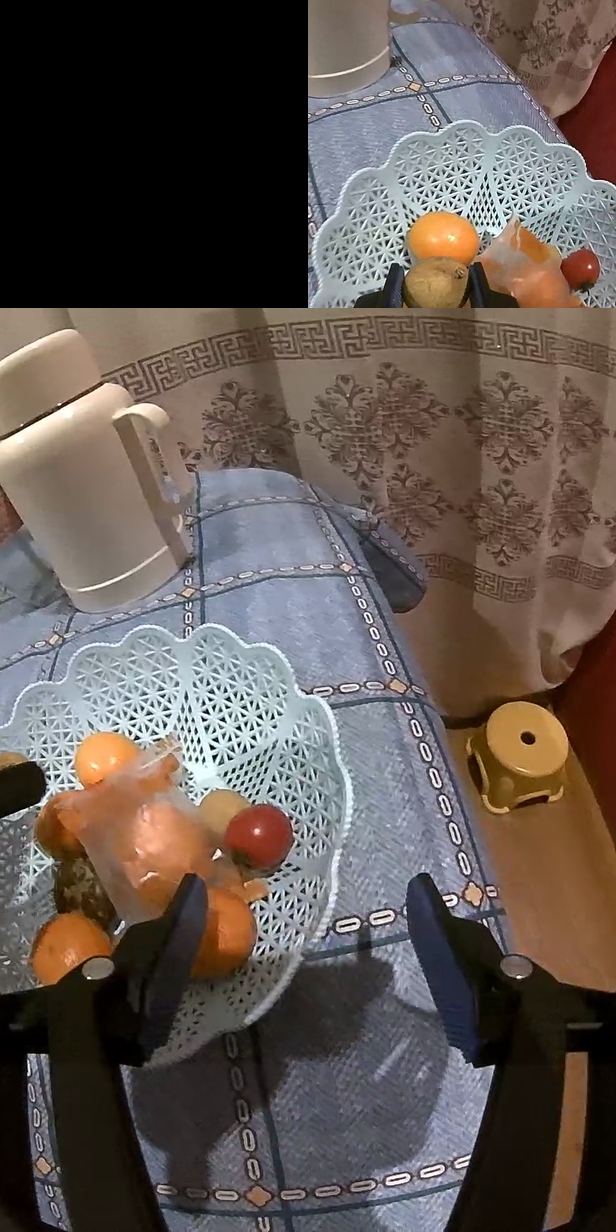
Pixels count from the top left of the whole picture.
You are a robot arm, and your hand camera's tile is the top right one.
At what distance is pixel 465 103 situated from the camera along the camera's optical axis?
0.281 m

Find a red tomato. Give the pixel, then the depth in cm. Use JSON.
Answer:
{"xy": [580, 267], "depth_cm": 17.1}

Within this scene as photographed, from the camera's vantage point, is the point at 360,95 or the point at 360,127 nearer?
the point at 360,127

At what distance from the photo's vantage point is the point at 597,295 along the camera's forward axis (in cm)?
17.5

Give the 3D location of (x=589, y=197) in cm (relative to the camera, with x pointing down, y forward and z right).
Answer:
(3.0, 19.9, 9.6)

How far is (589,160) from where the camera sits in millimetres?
1001

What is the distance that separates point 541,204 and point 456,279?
12.7 centimetres

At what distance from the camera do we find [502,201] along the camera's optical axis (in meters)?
0.215

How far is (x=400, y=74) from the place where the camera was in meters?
0.292

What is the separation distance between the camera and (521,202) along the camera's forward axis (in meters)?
0.215

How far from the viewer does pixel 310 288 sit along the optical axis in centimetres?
15.8

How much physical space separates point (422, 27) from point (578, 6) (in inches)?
16.41

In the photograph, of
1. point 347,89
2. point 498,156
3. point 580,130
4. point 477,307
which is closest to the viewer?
point 477,307

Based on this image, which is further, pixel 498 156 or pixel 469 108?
pixel 469 108

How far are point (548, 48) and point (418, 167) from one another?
580mm

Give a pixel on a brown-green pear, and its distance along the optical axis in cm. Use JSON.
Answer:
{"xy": [434, 292], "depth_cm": 10.2}

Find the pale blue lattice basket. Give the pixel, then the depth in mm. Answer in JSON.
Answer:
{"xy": [485, 166], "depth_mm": 208}

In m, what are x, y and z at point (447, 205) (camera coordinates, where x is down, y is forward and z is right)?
(0.037, 0.203, -0.010)

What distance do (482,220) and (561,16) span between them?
1.808ft

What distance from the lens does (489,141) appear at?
20.2cm
